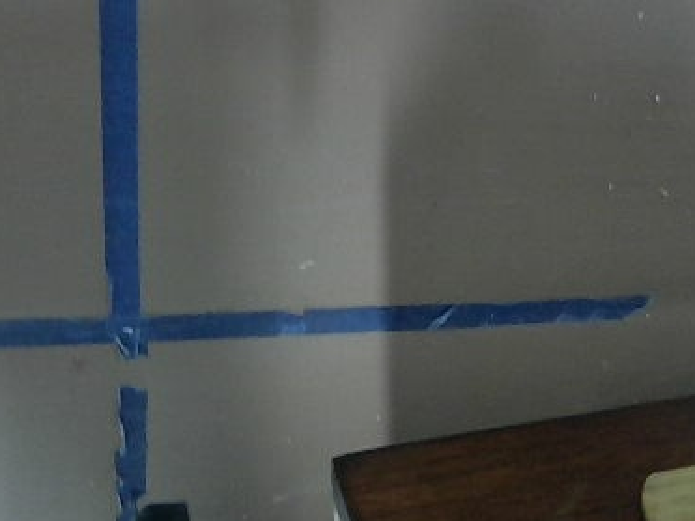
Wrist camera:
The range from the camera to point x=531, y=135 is 27.8 cm.
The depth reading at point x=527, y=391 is 32.3 cm.
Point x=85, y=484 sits 30.0 cm from the camera.
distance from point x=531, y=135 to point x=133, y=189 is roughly 12.6 cm
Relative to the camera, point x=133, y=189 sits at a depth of 25.8 cm.
